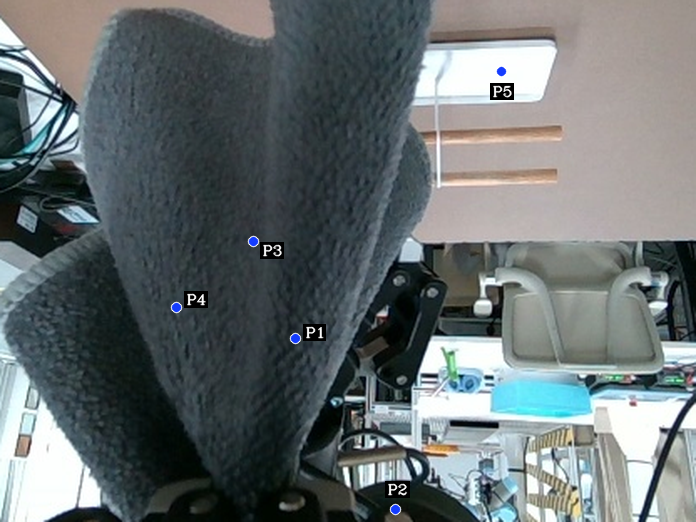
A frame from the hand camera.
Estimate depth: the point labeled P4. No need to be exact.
14 cm

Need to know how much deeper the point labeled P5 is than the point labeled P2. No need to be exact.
54 cm

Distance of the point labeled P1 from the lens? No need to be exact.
13 cm

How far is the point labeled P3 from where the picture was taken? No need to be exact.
14 cm

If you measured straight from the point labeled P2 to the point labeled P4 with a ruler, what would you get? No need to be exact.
6 cm

